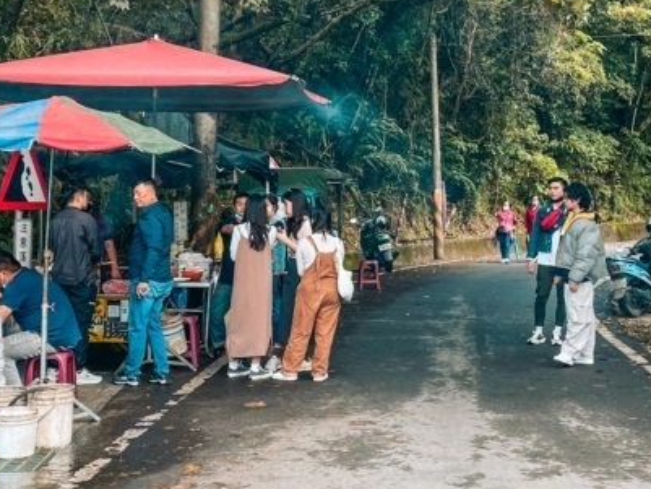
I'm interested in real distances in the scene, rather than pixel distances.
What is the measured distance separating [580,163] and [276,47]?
58.5 feet

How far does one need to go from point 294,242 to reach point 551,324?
195 inches

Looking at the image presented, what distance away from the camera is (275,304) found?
11989 millimetres

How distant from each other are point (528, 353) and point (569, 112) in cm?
2523

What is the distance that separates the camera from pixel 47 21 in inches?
622

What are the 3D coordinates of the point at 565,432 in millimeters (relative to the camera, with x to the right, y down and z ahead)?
(1688, 1317, 8304)

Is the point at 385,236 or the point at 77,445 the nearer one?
the point at 77,445

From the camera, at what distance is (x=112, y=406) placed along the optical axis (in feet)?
30.7

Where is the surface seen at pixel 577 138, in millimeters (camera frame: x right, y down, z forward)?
(7880, -3313, 36397)

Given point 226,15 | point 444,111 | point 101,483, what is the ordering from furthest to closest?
point 444,111, point 226,15, point 101,483

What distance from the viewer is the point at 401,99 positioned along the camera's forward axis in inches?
1132

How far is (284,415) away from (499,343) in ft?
15.0

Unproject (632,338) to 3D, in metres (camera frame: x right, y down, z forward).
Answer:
(3.59, 1.09, 13.75)

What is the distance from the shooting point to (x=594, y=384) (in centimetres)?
1035

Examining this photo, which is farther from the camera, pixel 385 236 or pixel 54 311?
pixel 385 236

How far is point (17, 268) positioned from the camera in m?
9.42

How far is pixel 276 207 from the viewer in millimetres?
13094

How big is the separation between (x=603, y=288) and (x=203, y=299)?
9310 millimetres

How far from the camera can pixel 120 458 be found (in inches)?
298

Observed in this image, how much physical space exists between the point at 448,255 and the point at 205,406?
71.2ft

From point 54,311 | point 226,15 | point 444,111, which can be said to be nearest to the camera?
point 54,311

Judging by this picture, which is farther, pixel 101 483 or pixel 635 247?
pixel 635 247

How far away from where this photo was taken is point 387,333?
13.9 metres
